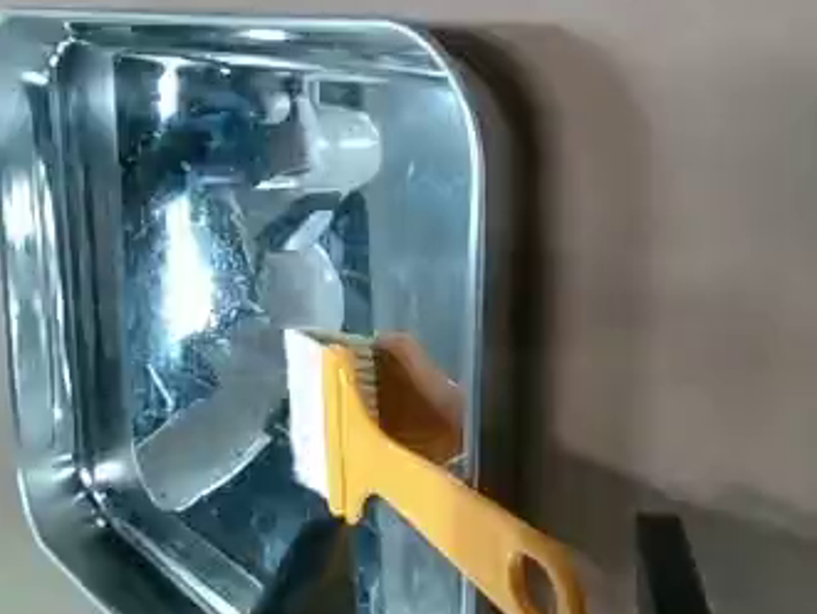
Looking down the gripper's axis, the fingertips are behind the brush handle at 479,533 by 1.5cm.
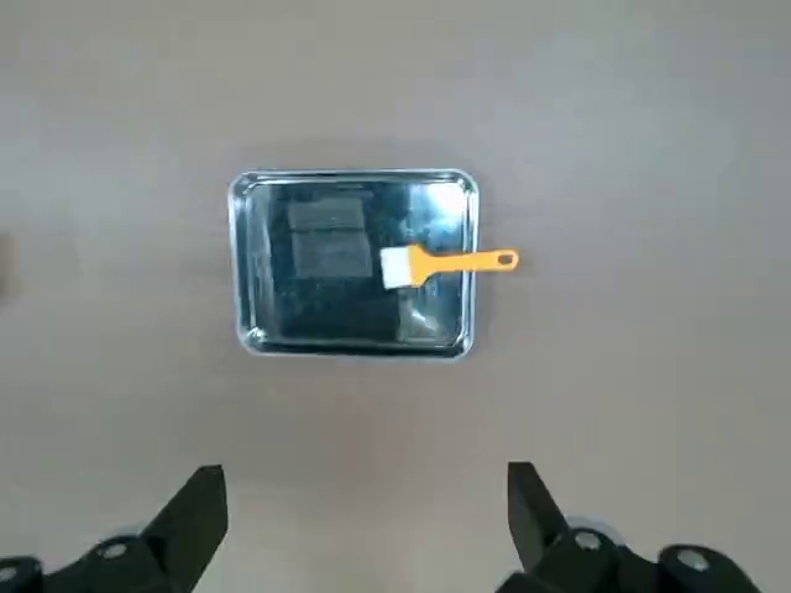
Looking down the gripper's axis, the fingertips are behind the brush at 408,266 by 37.9cm.
